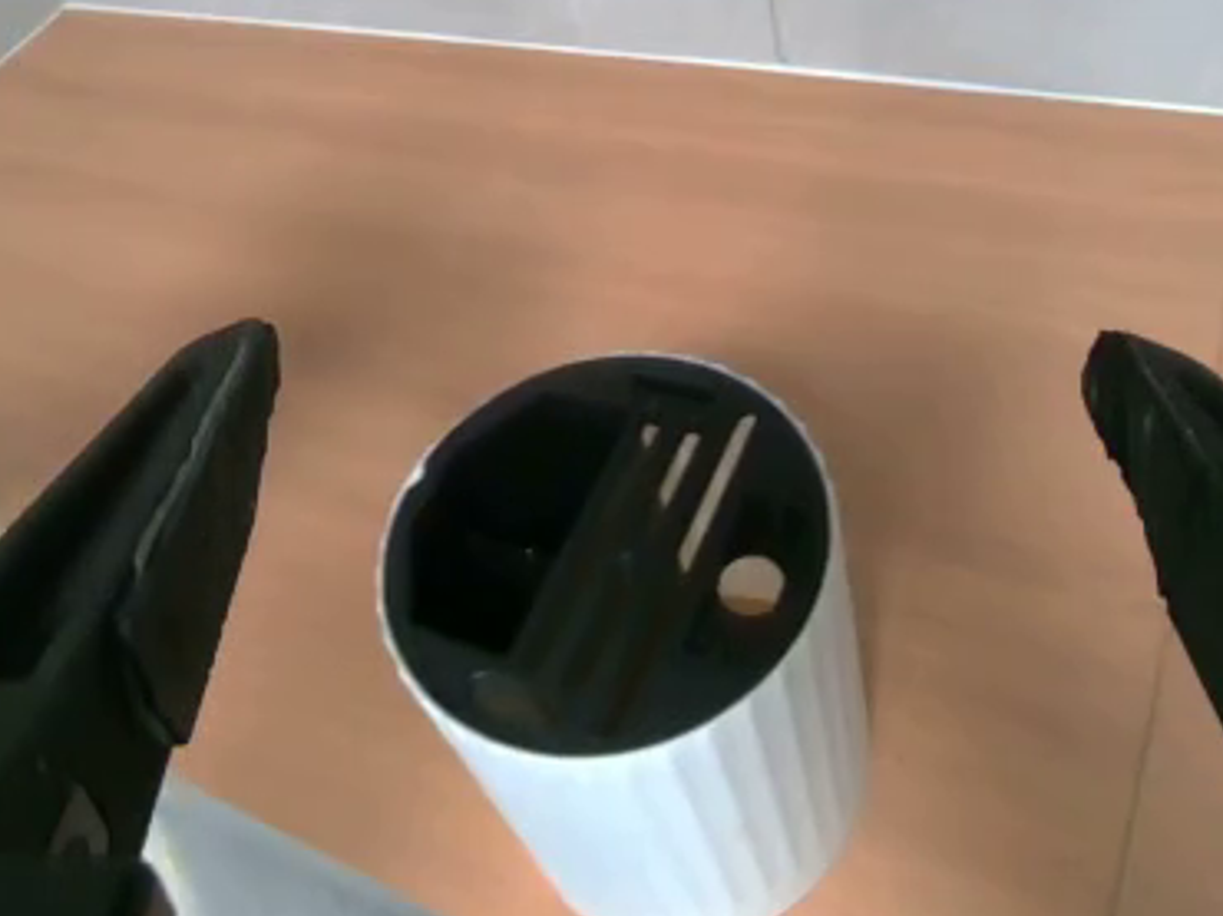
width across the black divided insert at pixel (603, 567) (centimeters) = 14.1
